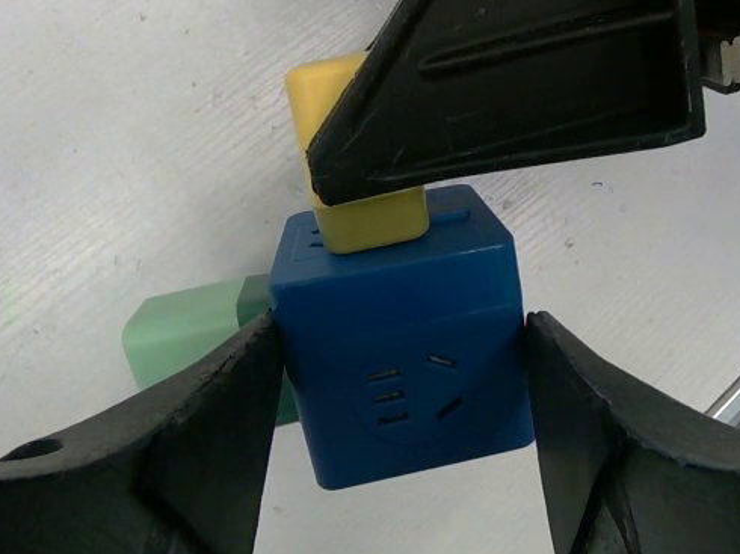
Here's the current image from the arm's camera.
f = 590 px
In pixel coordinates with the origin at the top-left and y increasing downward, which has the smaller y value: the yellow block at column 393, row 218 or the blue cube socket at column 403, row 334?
the yellow block
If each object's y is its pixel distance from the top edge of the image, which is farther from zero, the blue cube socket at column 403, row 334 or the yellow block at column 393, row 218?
the blue cube socket
